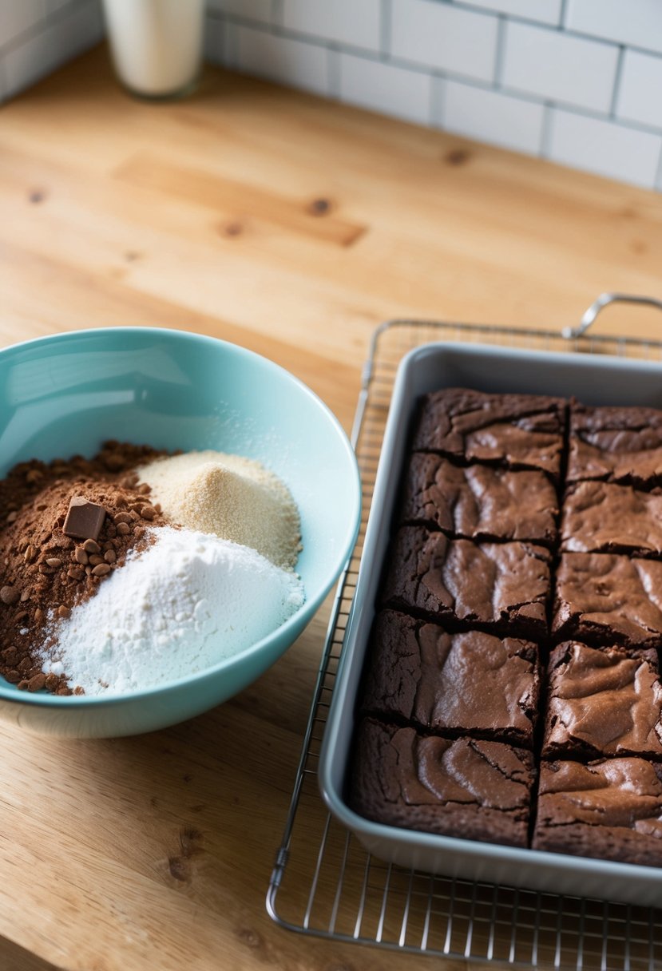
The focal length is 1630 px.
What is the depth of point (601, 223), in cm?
95.2
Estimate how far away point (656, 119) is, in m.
0.940
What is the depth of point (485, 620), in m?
0.704
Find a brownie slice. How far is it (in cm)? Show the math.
Pixel: (442, 785)
Endpoints: (354, 765), (528, 802)
Size in the image = √((528 − 354)² + (802 − 765)²) = 178 px
Real size ≈ 7.1 cm
Distance = focal length × real size / size in the image = 1630 × 7.1 / 178 = 65.0 cm
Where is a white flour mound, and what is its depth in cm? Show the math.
Pixel: (172, 614)
Endpoints: (43, 664), (289, 571)
Size in the image = √((289 − 43)² + (664 − 571)²) = 263 px
Real size ≈ 10.6 cm
Distance = focal length × real size / size in the image = 1630 × 10.6 / 263 = 65.7 cm
